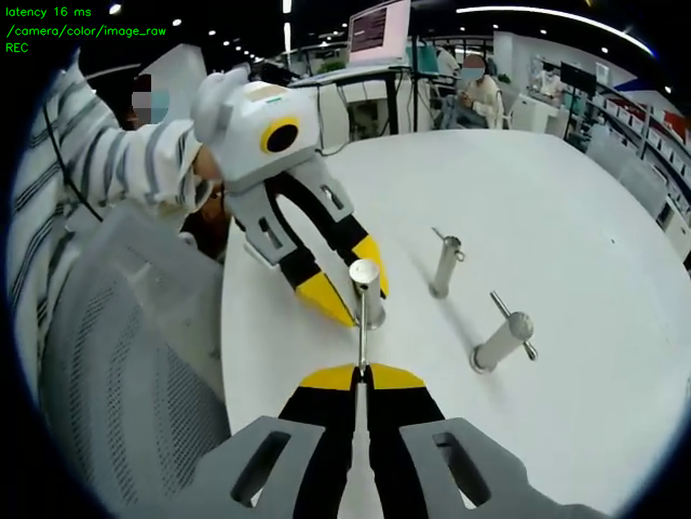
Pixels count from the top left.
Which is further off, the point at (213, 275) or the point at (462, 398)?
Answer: the point at (213, 275)
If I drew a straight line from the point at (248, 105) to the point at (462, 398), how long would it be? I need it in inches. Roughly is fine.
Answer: approximately 9 in
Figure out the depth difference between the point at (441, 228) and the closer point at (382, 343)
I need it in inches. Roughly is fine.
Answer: approximately 3 in
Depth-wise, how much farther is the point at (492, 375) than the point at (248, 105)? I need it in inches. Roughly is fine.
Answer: approximately 2 in
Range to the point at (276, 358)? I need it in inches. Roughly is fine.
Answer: approximately 7 in
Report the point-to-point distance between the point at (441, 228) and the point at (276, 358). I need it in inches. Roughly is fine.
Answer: approximately 9 in
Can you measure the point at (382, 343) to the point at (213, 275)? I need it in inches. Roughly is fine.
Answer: approximately 9 in
